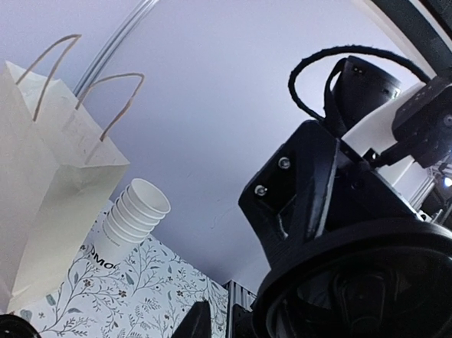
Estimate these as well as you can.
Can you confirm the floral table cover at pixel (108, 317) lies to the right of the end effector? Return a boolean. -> False
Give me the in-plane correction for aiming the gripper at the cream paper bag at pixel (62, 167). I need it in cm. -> 15.4 centimetres left and 1.7 centimetres up.
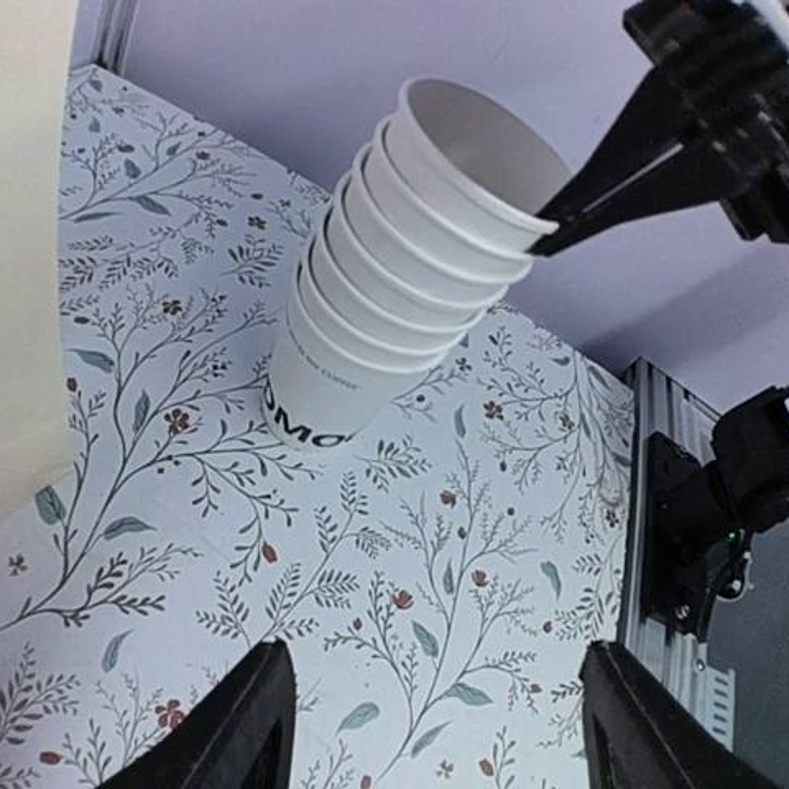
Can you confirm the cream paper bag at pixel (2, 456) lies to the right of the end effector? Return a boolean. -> False
